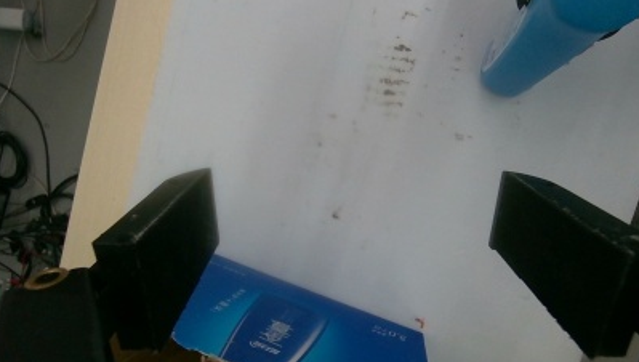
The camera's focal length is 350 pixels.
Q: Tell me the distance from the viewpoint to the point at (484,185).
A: 0.329 m
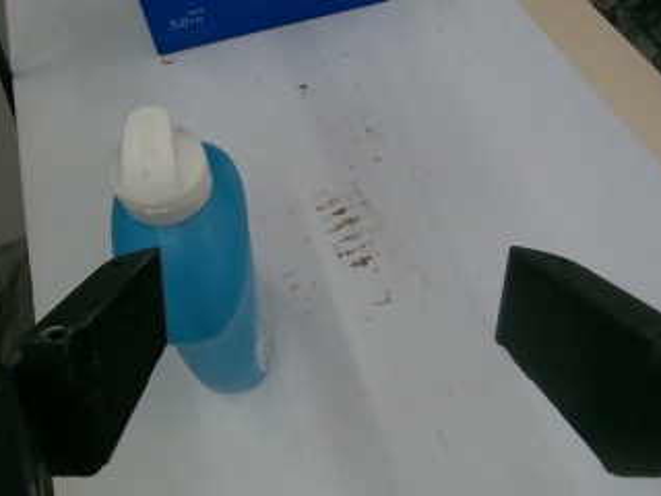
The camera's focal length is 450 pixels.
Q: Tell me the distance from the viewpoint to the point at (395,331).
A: 0.314 m
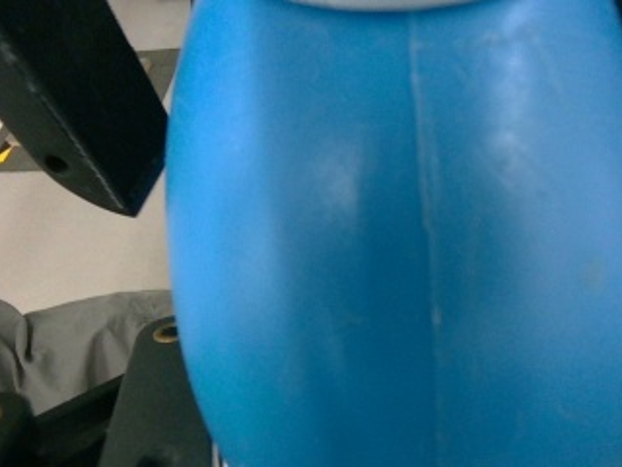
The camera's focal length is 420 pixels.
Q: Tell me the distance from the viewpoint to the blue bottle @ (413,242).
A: 0.052 m
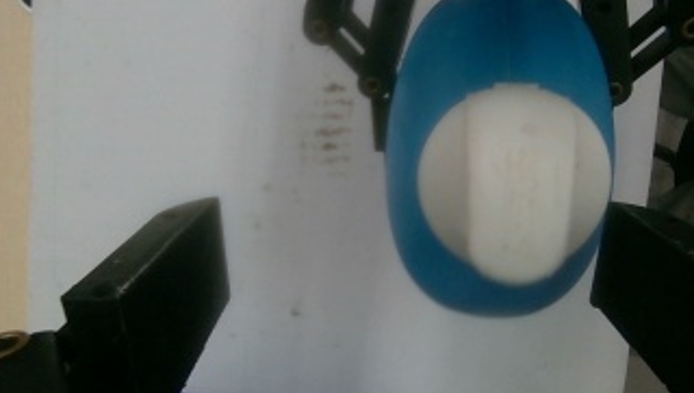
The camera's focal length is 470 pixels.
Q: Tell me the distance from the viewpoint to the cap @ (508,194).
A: 0.073 m
